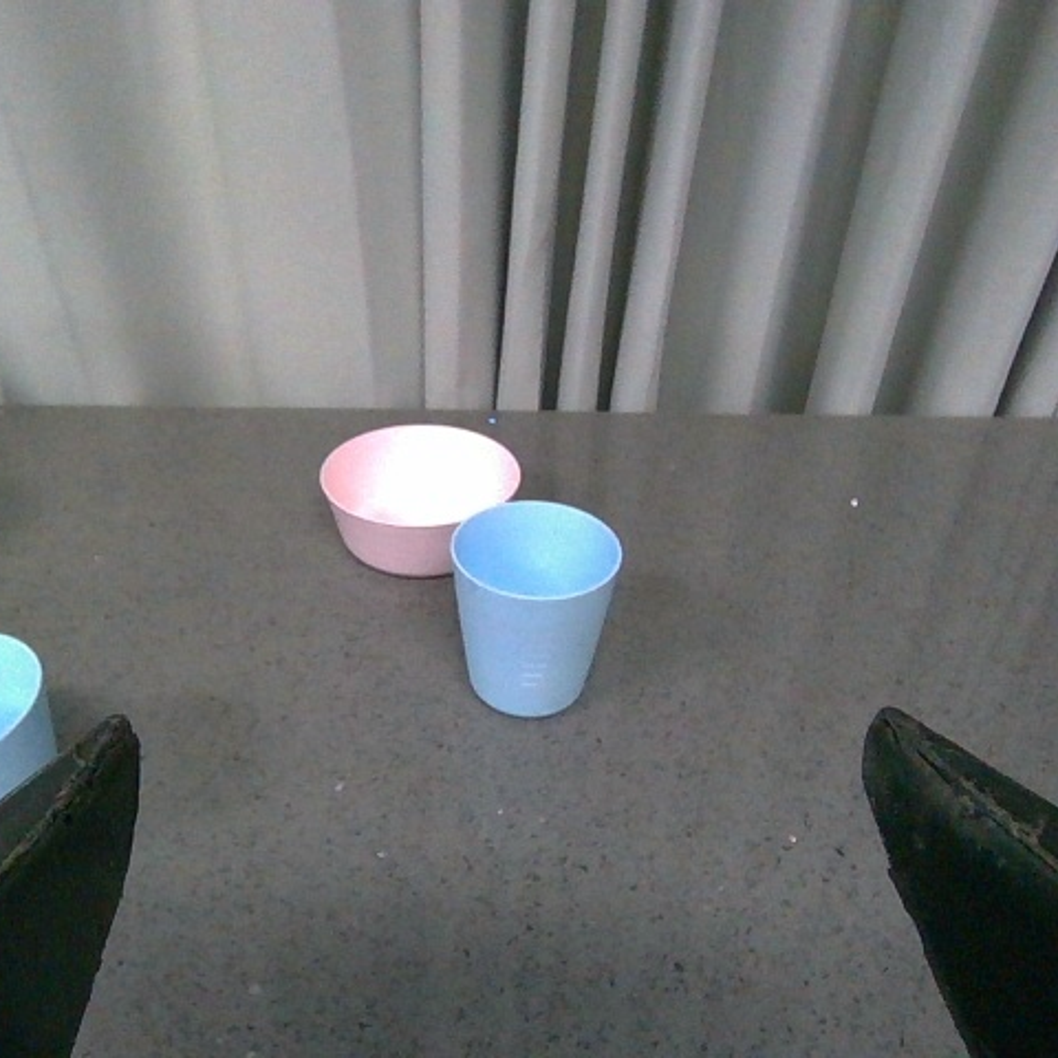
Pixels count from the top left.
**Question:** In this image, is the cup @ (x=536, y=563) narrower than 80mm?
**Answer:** Yes.

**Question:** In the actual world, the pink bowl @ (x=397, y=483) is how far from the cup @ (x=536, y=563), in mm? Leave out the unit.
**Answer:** 164

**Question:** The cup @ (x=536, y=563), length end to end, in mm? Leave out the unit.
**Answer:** 104

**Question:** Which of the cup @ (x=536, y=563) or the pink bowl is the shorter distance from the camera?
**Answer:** cup

